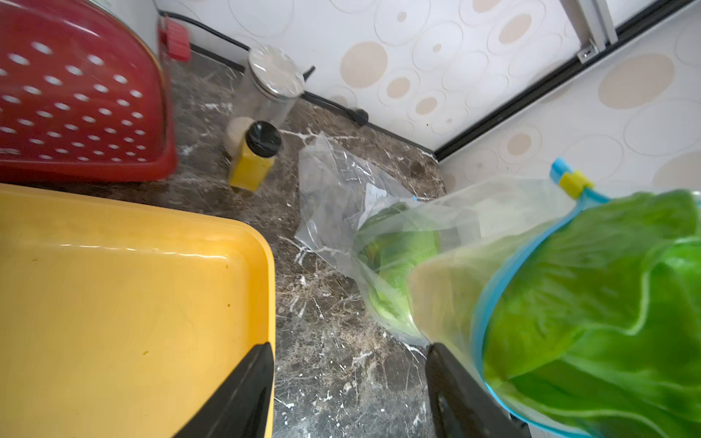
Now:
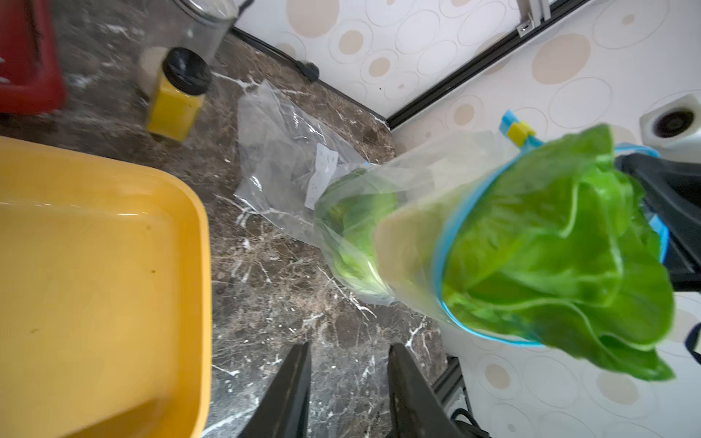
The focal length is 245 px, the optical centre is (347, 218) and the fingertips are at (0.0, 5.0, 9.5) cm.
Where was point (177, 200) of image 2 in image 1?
[250, 245]
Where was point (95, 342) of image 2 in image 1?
[185, 365]
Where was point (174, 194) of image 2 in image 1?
[248, 240]
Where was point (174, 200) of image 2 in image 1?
[248, 245]
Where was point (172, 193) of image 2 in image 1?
[246, 239]
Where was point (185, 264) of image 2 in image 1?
[254, 300]
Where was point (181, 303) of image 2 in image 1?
[250, 335]
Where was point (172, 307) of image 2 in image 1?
[242, 338]
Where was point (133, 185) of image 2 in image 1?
[217, 234]
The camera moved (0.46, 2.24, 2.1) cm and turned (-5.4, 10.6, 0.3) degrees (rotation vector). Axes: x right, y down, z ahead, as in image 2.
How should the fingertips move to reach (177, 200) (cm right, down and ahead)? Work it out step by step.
Match in image 1: (250, 245)
Lens distortion: small, but non-square pixels can throw off triangulation
Estimated depth ≈ 25.6 cm
Right of the camera ≈ -17.8 cm
Down from the camera ≈ -1.7 cm
Offset = (right, down, depth) - fingertips = (-17.8, -1.7, 25.6) - (0.0, 5.0, 9.5) = (-17.8, -6.7, 16.1) cm
Is that point where the fingertips would close? no
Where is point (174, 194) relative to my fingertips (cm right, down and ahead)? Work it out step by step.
Match in image 1: (248, 240)
Lens distortion: small, but non-square pixels can throw off triangulation
Estimated depth ≈ 25.1 cm
Right of the camera ≈ -17.7 cm
Down from the camera ≈ -2.3 cm
Offset = (right, down, depth) - fingertips = (-17.7, -2.3, 25.1) - (0.0, 5.0, 9.5) = (-17.7, -7.3, 15.6) cm
Is that point where the fingertips would close? no
